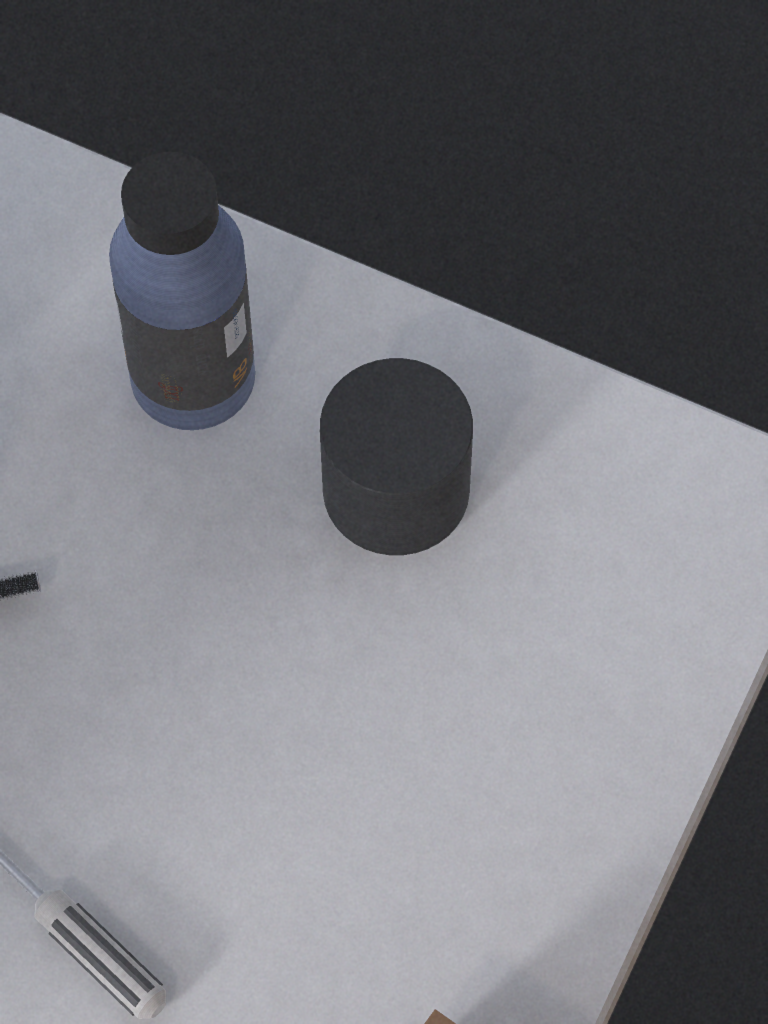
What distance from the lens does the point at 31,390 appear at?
1.018 m

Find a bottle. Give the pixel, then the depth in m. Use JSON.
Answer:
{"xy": [182, 295], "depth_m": 0.931}

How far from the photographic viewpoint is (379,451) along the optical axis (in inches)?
37.53

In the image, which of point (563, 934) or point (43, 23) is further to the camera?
point (43, 23)

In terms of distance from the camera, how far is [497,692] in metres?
0.969

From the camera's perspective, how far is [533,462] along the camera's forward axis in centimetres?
100.6

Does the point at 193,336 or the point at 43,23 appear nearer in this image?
the point at 193,336

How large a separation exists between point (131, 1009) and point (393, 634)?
0.155 meters

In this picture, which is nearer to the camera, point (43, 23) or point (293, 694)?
point (293, 694)

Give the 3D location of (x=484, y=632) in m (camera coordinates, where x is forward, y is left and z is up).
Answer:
(0.978, -0.034, -0.040)

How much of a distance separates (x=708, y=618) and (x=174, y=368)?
198 millimetres

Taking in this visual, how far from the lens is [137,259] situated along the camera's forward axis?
92.5cm

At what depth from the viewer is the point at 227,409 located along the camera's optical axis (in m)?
1.006

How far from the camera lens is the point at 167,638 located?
3.208ft

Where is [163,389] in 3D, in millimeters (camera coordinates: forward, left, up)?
(986, 75, 41)

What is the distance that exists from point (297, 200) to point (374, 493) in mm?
1095

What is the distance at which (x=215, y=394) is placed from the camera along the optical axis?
992 mm

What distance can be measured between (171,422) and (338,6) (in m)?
1.134

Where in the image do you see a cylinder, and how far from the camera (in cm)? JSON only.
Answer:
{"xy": [396, 456], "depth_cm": 95.2}
